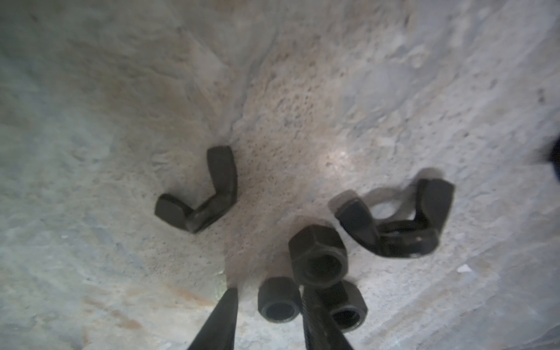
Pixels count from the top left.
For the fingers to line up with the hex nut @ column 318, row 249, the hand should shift 1.7 centimetres right.
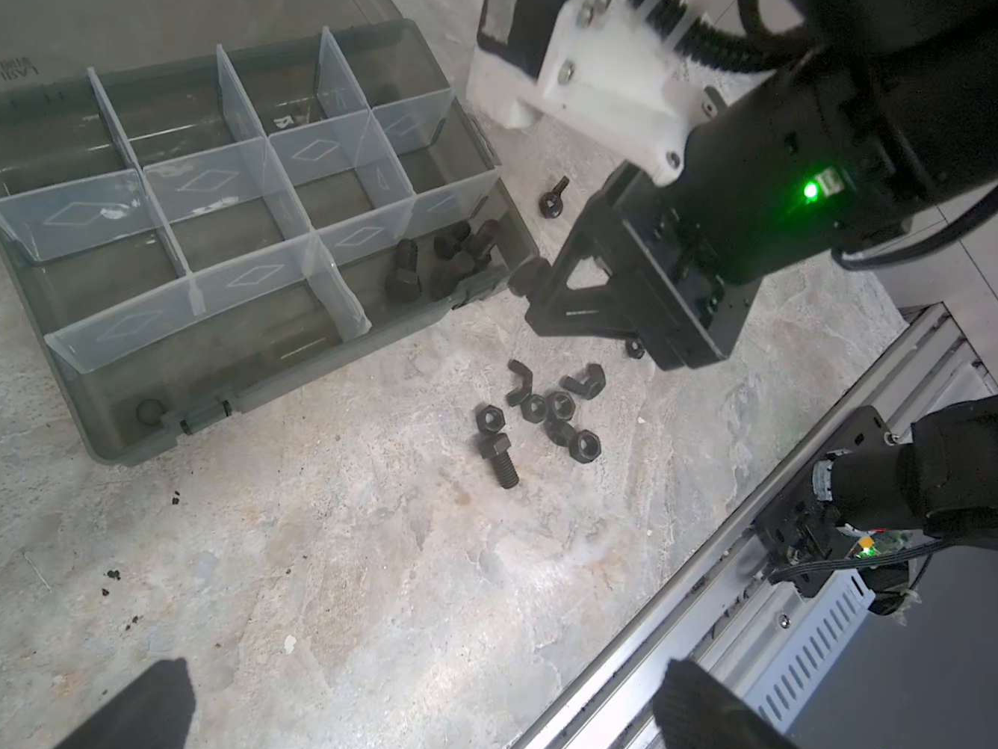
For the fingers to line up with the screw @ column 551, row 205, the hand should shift 10.5 centimetres right.
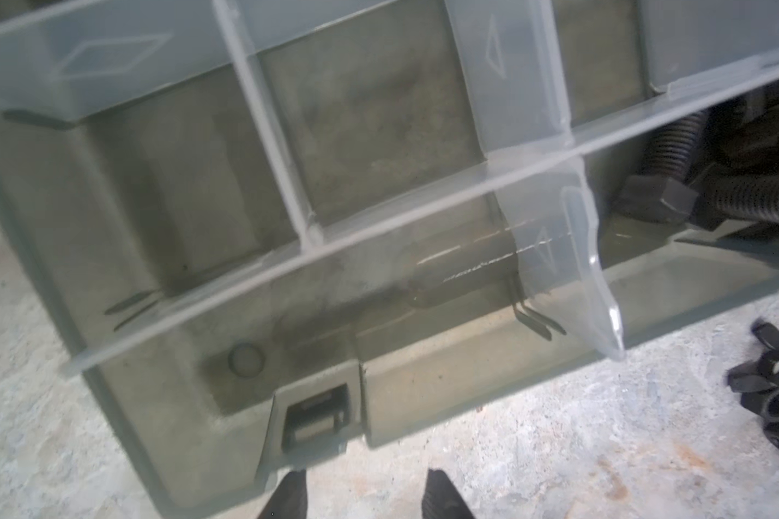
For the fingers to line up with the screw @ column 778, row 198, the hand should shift 13.9 centimetres right.
